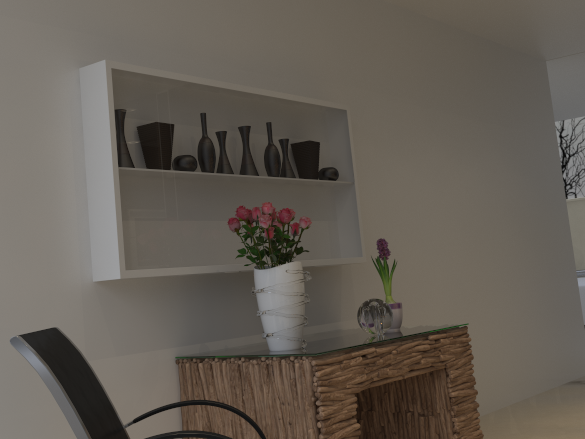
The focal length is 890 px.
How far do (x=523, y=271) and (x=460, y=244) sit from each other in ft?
3.65

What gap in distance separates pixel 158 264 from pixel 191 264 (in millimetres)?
209

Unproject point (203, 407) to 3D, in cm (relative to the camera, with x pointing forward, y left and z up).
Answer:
(394, 39, -82)

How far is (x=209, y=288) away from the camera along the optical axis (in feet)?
14.1

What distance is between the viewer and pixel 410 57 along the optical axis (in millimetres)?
6303

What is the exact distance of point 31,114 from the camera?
11.6 ft

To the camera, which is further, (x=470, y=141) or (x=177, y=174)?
(x=470, y=141)

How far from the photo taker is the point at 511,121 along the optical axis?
25.1 feet

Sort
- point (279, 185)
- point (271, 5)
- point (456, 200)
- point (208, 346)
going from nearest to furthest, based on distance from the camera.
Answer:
point (208, 346) < point (279, 185) < point (271, 5) < point (456, 200)

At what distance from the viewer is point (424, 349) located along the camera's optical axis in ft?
14.1

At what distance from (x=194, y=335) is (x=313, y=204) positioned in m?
1.05

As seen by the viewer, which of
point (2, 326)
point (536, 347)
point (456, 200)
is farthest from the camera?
point (536, 347)

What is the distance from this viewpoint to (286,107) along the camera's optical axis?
4.70m

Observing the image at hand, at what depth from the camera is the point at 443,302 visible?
6.22 m

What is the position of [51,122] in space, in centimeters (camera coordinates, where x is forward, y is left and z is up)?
(360, 100, 40)

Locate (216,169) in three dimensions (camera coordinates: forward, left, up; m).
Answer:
(4.17, 0.36, 0.24)

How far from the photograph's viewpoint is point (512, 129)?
7.65m

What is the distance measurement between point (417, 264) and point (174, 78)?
8.50 ft

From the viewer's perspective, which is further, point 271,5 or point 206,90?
point 271,5

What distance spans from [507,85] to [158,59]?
432 cm

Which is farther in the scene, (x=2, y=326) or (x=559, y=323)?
(x=559, y=323)

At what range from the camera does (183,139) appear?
4.00 metres

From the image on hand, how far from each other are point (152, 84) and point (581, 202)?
11.0 m
